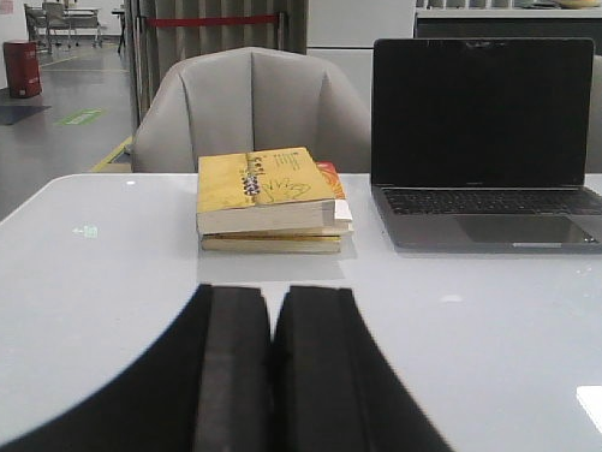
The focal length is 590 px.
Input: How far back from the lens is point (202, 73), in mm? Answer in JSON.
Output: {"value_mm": 1177}
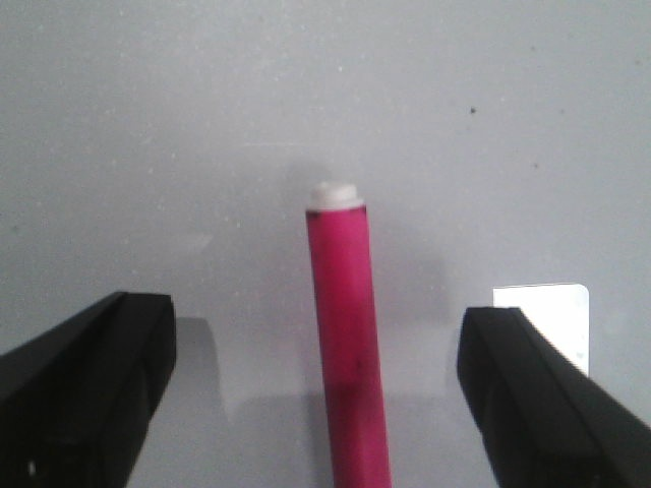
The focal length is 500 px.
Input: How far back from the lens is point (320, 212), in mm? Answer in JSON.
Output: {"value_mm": 121}
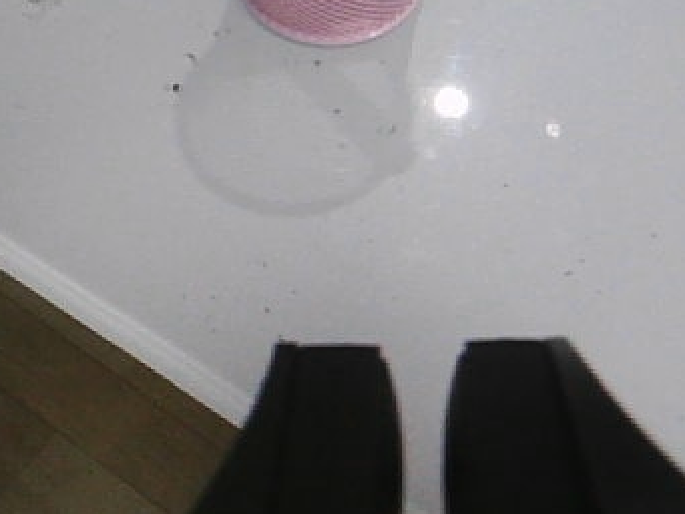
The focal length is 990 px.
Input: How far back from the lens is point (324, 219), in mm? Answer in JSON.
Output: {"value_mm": 371}
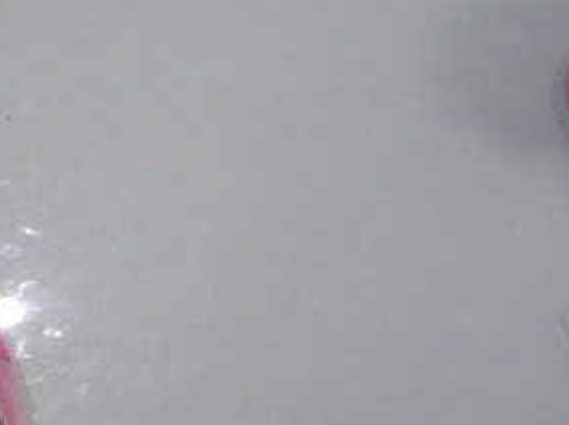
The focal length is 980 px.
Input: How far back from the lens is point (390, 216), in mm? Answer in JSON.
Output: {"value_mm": 395}
